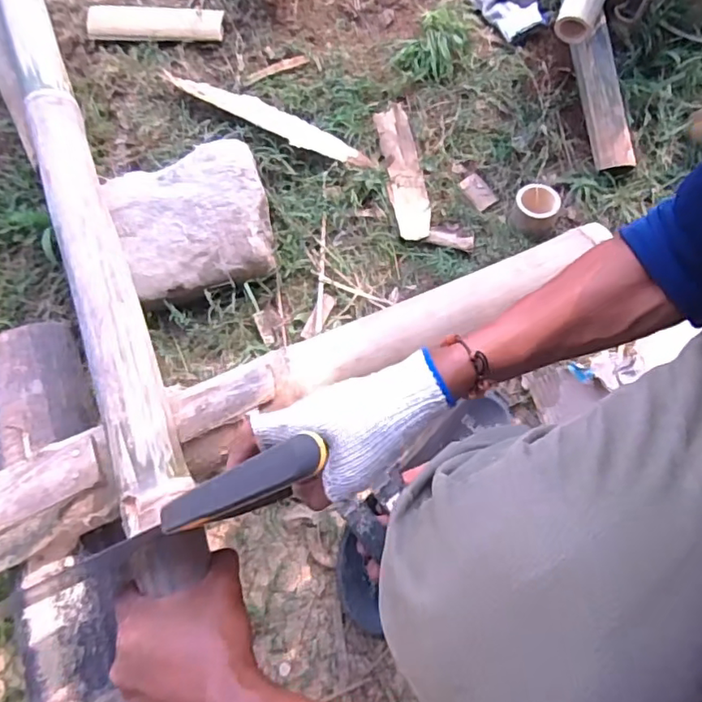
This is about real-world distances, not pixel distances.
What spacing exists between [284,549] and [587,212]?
586 mm

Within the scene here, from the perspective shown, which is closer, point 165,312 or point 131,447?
point 131,447

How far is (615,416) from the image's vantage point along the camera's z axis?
26.0 centimetres

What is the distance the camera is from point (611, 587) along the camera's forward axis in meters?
0.192

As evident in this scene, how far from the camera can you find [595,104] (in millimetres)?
720

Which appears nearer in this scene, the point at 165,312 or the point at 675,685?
the point at 675,685

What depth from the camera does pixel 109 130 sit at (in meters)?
0.816

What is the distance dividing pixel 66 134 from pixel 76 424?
13.04 inches

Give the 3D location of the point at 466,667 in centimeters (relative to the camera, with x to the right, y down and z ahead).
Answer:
(4.1, 10.5, 20.6)

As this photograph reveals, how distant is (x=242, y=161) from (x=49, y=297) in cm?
32.9

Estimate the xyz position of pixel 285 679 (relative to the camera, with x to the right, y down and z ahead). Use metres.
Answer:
(-0.062, 0.332, 0.653)

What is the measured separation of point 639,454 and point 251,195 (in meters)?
0.604

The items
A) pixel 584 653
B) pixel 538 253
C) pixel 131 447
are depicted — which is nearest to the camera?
pixel 584 653

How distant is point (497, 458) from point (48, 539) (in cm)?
48.0

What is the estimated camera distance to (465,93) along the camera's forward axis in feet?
2.526

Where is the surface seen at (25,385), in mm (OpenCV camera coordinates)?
(-358, 30, 676)

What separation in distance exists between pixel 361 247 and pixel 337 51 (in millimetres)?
310

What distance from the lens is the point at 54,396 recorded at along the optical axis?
0.684m

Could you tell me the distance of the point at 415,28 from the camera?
77.8 centimetres

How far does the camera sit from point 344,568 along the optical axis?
2.151 ft

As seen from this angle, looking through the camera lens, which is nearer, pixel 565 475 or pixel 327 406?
pixel 565 475

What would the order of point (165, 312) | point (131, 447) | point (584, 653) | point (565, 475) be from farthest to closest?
point (165, 312) → point (131, 447) → point (565, 475) → point (584, 653)

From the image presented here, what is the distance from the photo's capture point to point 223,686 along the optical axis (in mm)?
427
